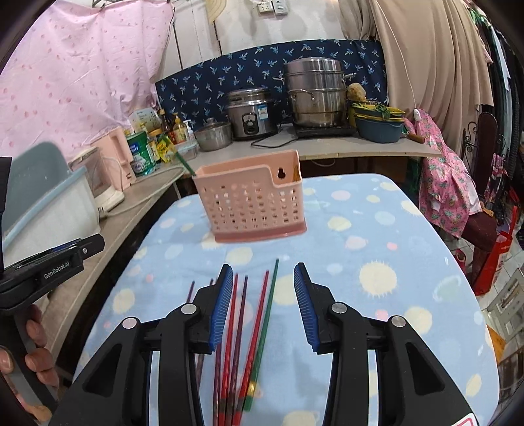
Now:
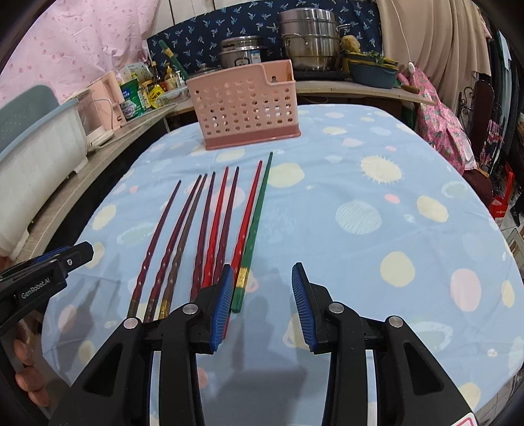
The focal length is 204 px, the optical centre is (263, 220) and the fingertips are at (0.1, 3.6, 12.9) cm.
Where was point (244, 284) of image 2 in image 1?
[253, 393]
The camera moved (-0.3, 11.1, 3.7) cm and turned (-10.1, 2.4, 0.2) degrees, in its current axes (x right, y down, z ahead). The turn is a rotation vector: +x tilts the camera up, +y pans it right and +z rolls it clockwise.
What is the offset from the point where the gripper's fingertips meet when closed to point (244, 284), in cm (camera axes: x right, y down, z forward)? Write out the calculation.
Same point in image 1: (253, 393)
Lens distortion: too large to triangulate
Depth by eye ~ 16.3 cm
Right of the camera ~ -1.6 cm
Down from the camera ~ 5.4 cm
Offset = (right, down, depth) - fingertips = (-1.6, 5.4, 16.3) - (0.1, 3.6, 12.9) = (-1.7, 1.8, 3.4) cm
Would closing now pinch that exact spot? no
